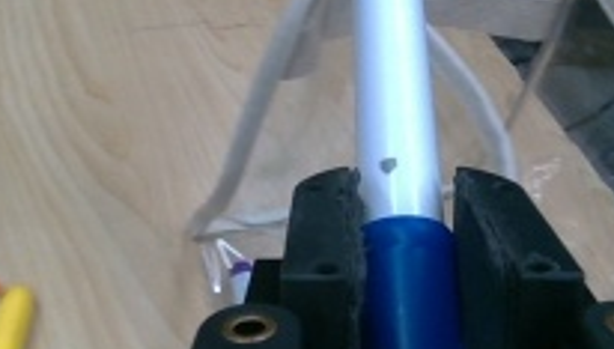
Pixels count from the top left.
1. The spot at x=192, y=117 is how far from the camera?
It's 44.4 centimetres away.
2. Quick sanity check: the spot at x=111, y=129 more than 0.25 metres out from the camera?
yes
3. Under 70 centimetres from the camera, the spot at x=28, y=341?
yes
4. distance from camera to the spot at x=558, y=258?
7.7 centimetres, roughly.
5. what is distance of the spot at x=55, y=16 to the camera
It's 47.5 centimetres away.
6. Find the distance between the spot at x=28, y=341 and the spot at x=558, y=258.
Close to 31.1 centimetres.
